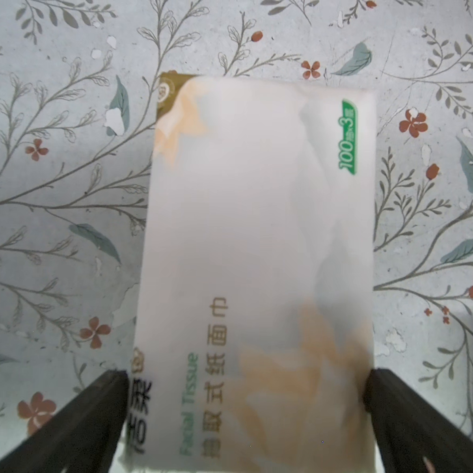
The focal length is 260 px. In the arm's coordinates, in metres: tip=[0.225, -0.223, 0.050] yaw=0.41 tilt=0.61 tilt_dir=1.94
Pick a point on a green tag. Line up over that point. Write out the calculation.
Green tag: pixel (347, 145)
Going straight down, the gripper lands at: (252, 349)
Gap right in the picture ≈ 0.035 m
Gap up in the picture ≈ 0.080 m
Picture right, in the arm's axes = (cos(yaw), sin(yaw)) = (cos(0.41), sin(0.41)) = (0.917, 0.399)
Picture up, in the arm's axes = (-sin(yaw), cos(yaw)) = (-0.399, 0.917)
Move = gap right × picture right + gap up × picture up = 0.035 × (0.917, 0.399) + 0.080 × (-0.399, 0.917) = (0.000, 0.087) m
Target = tip + move = (0.225, -0.223) + (0.000, 0.087) = (0.225, -0.136) m
Length of the move = √(0.000² + 0.087²) = 0.087 m
Lined up before moving (within 0.02 m)? 0.087 ≥ 0.02, so no
